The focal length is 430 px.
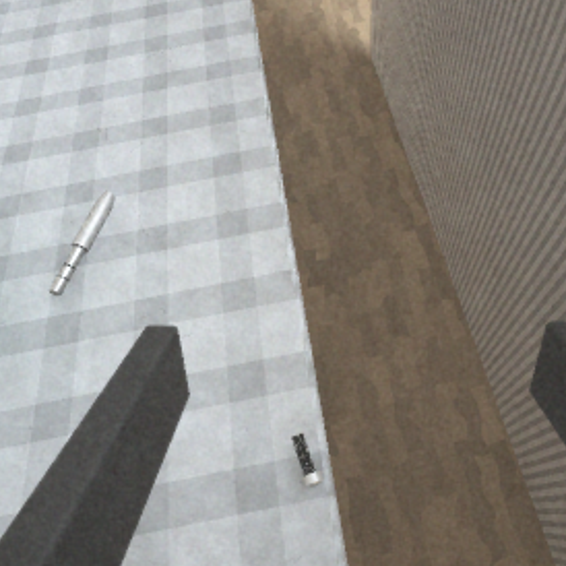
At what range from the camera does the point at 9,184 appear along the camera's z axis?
306 mm

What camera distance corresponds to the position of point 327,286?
1.003 m

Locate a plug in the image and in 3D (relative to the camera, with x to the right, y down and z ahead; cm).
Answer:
[83,240], at (-11.0, -2.4, 26.1)

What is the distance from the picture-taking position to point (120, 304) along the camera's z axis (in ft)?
0.806

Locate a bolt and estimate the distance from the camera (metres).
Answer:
(306, 463), 0.182 metres

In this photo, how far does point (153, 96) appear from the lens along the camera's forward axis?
1.074ft

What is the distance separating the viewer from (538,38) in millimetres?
463

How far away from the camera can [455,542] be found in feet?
2.357
